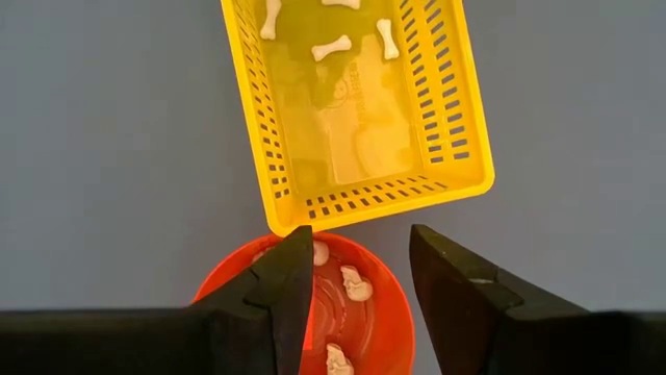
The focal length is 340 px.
* **gripper line-up move for the yellow basket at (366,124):** Right by 1.2 cm, up by 1.8 cm.
* **approach-axis distance from the fingertips to the yellow basket:** 12.0 cm.
